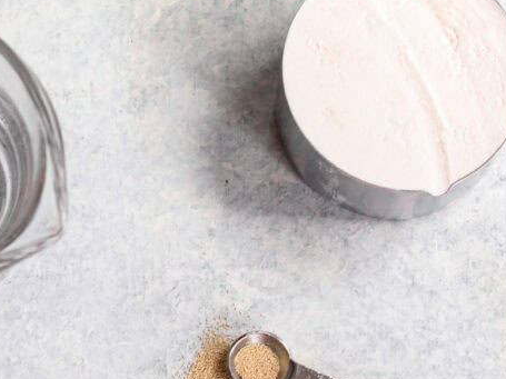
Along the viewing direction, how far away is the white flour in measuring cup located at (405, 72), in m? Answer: Its depth is about 0.464 m.
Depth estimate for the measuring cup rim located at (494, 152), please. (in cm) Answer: Roughly 45.5 cm from the viewpoint.
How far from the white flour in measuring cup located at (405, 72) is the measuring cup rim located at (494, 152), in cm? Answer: It comes to 4.0 cm.
